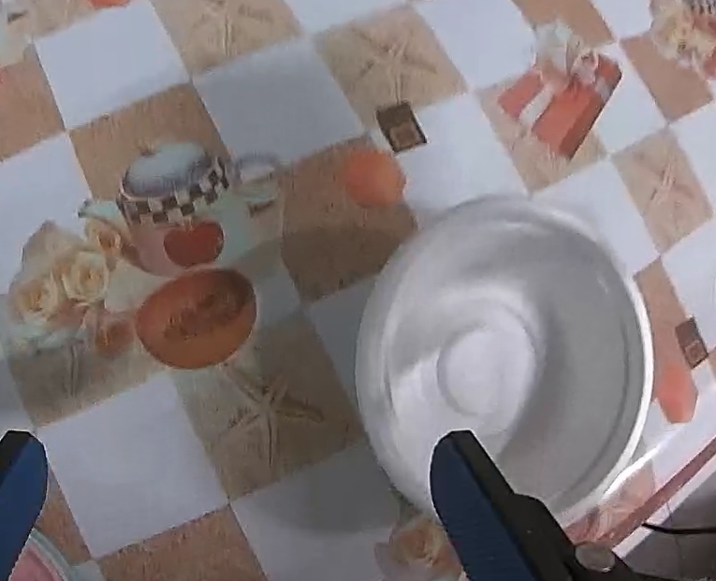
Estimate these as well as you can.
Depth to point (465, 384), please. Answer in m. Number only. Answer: 0.260
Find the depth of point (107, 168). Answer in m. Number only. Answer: 0.242
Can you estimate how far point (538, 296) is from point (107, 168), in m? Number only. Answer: 0.211
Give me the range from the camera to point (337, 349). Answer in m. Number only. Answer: 0.251
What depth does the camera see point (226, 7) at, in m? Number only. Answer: 0.271
